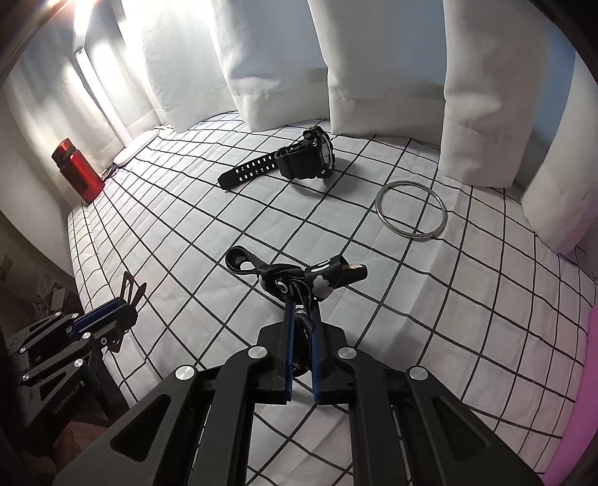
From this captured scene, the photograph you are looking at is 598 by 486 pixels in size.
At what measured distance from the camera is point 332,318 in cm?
15.9

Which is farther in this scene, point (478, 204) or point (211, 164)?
point (211, 164)

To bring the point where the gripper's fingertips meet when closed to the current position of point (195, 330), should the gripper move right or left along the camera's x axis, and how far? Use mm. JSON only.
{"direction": "left", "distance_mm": 89}

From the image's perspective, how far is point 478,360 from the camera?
11.8 centimetres

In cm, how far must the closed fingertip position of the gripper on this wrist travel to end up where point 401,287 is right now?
8.1

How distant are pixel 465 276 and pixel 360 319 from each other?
96 mm

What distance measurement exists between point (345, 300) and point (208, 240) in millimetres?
146

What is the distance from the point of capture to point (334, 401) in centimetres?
6.4

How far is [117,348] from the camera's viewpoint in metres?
0.132

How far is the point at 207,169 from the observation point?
0.975 ft

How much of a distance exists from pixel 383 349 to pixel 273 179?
20.6 centimetres

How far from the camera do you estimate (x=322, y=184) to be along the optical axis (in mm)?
234

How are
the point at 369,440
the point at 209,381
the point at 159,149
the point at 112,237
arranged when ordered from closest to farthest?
the point at 369,440 → the point at 209,381 → the point at 112,237 → the point at 159,149

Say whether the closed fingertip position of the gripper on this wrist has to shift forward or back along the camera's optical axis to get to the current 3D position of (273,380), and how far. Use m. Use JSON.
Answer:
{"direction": "back", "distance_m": 0.062}

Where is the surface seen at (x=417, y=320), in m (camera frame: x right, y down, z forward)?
(0.083, 0.047, 0.145)

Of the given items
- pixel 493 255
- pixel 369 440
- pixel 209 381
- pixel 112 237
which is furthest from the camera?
pixel 112 237

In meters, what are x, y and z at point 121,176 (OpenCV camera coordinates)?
(-0.408, -0.178, 0.389)

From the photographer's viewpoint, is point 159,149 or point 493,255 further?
point 159,149

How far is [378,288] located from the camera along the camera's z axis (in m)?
0.164

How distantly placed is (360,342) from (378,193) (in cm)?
13.9

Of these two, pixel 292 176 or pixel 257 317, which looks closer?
pixel 257 317

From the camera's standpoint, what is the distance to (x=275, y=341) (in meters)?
0.087

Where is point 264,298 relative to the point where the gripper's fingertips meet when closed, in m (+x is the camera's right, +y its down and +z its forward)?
(-0.029, -0.002, 0.049)

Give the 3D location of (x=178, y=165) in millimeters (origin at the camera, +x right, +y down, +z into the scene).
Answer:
(-205, -150, 329)

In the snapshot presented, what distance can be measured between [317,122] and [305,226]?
8.15 inches

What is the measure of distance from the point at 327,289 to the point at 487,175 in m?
0.225

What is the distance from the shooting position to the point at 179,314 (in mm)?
183
